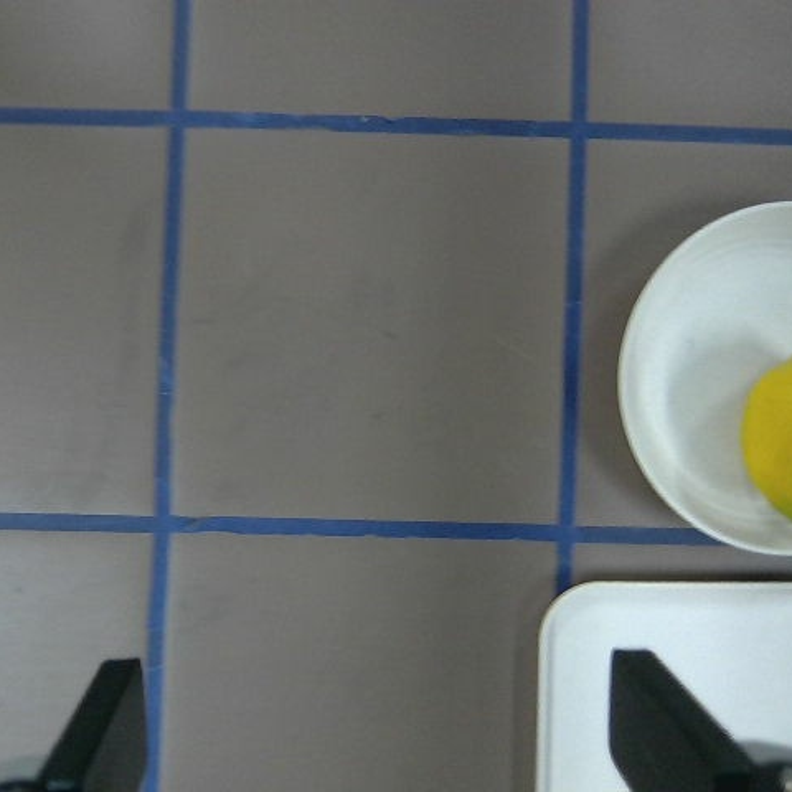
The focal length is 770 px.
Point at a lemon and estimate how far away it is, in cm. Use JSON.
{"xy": [791, 433], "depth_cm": 40.1}
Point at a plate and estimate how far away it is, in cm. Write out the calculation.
Pixel: (746, 296)
Endpoints: (728, 215), (728, 543)
Size in the image = 543 - 215 = 328 px
True size ≈ 18.2 cm
Distance = focal length * true size / size in the image = 770 * 18.2 / 328 = 42.7 cm
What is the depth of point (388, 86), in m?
0.445
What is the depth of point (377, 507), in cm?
44.9
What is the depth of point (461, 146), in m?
0.447
